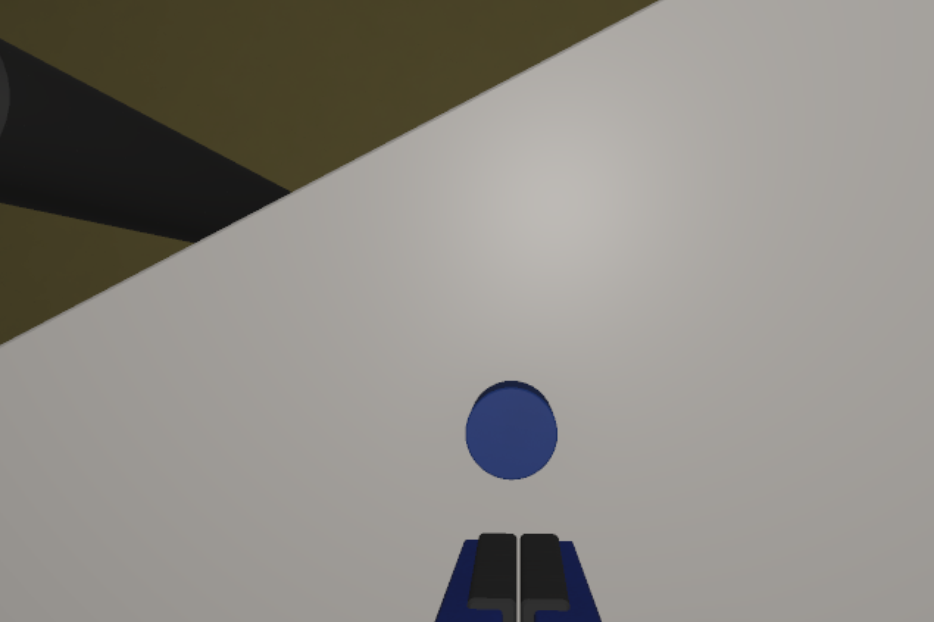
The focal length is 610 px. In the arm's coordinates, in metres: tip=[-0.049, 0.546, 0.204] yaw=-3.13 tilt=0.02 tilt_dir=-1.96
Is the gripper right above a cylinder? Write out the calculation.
Cylinder: pixel (511, 430)
Spot straight below the gripper: (516, 418)
Error right in the picture ≈ -0.002 m
Error up in the picture ≈ -0.005 m
Picture right, in the arm's axes = (cos(yaw), sin(yaw)) = (cos(-3.13), sin(-3.13)) = (-1.000, -0.012)
Picture up, in the arm's axes = (-sin(yaw), cos(yaw)) = (0.012, -1.000)
Move = error right × picture right + error up × picture up = -0.002 × (-1.000, -0.012) + (-0.005) × (0.012, -1.000) = (0.002, 0.005) m
Goal = tip + move = (-0.049, 0.546) + (0.002, 0.005) = (-0.047, 0.551) m
Length of the move = √(0.002² + 0.005²) = 0.005 m
Lined up (within 0.02 m)? 0.005 < 0.02, so yes
